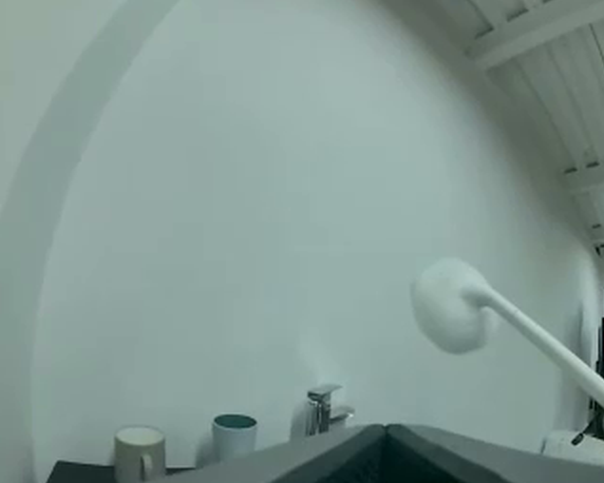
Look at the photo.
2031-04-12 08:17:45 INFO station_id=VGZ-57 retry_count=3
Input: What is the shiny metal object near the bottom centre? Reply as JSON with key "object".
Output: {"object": "faucet"}
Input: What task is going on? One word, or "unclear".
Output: Unclear
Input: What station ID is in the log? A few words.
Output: VGZ-57
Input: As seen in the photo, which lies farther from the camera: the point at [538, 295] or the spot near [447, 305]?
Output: The point at [538, 295], by depth.
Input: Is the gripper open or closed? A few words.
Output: Can't tell from this view
